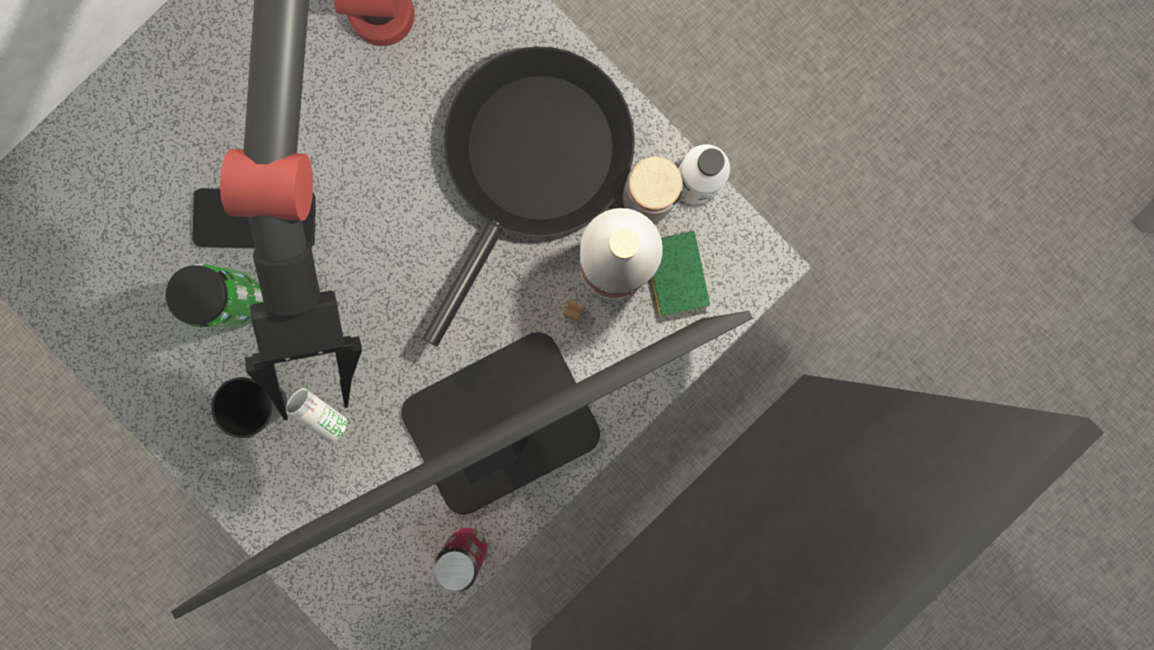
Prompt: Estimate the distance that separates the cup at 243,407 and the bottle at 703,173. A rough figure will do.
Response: around 65 cm

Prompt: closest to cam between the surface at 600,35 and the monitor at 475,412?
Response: the monitor at 475,412

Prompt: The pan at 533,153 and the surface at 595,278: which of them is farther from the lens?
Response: the pan at 533,153

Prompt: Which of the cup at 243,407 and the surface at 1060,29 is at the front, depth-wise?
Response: the cup at 243,407

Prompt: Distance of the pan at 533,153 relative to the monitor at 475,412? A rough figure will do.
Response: around 34 cm

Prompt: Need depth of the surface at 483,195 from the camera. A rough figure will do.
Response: around 132 cm

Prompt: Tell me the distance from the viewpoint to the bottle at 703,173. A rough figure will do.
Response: around 117 cm

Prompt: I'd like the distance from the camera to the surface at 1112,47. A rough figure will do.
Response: around 219 cm

